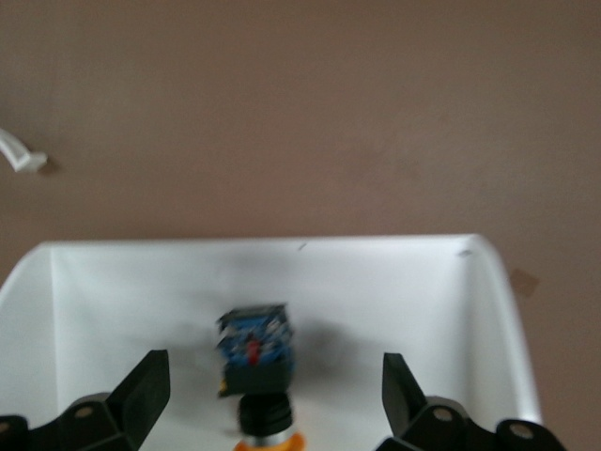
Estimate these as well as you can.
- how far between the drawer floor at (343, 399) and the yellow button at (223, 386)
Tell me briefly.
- Approximately 8.1 cm.
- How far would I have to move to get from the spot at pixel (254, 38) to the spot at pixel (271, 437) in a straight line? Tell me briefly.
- approx 39.1 cm
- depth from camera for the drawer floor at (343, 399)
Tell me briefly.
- Roughly 24.7 cm from the viewpoint.
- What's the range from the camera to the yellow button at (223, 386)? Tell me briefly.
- It's 23.0 cm away.
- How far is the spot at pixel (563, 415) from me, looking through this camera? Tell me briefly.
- Roughly 40.4 cm from the viewpoint.
